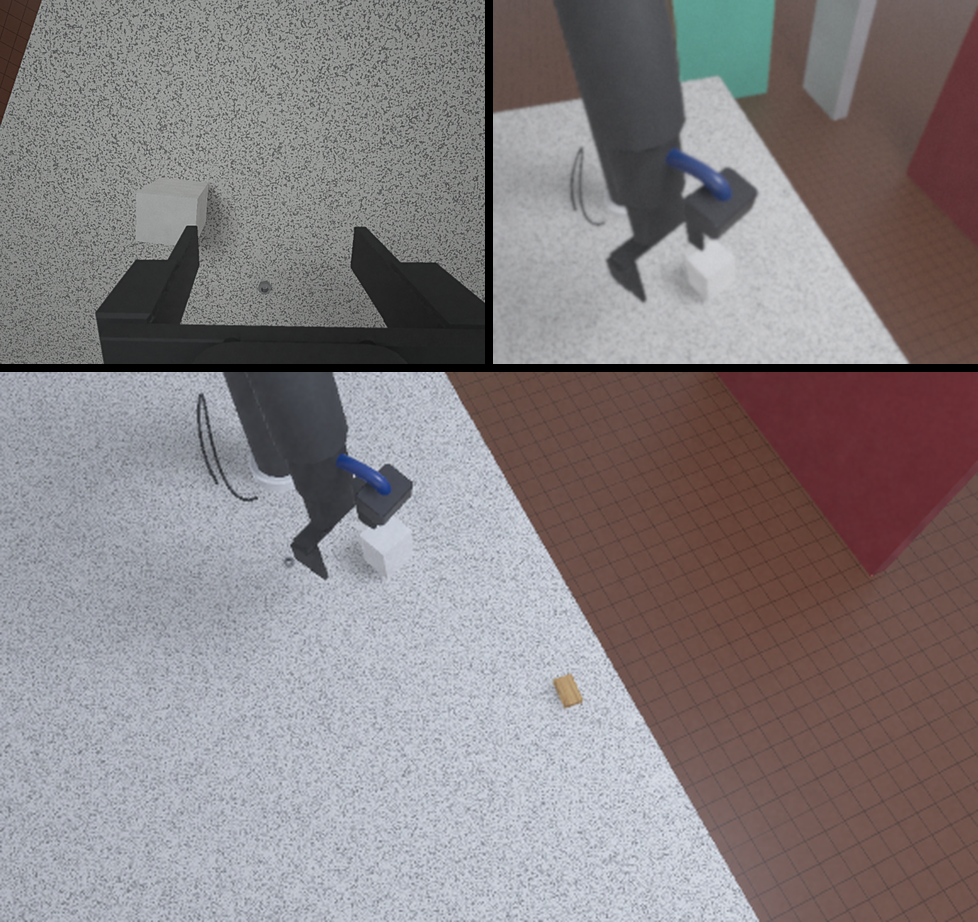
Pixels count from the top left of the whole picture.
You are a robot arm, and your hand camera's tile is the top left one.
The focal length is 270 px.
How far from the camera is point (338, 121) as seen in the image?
0.272 meters

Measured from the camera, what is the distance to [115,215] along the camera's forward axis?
0.300m

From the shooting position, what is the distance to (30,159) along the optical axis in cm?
29.0

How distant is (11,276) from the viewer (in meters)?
0.321

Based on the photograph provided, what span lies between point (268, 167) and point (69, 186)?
8.41 inches

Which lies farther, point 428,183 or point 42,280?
point 42,280

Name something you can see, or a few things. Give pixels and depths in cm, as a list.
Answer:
- nut [264, 290]: 31.2 cm
- block [170, 210]: 23.2 cm

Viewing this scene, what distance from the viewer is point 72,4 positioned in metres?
0.256

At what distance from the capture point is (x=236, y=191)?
29.0 cm

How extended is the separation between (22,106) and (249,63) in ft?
0.764

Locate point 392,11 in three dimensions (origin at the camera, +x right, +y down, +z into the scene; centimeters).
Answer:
(13.6, -15.5, 24.9)

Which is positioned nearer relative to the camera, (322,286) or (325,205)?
(325,205)

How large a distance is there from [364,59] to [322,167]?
10.8 cm

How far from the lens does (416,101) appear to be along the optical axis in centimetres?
26.5

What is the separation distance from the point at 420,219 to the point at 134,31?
1.130ft

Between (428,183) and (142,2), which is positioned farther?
(428,183)

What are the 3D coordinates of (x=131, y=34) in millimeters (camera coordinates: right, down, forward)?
(-105, -140, 260)

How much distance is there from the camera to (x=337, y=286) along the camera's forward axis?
311 millimetres
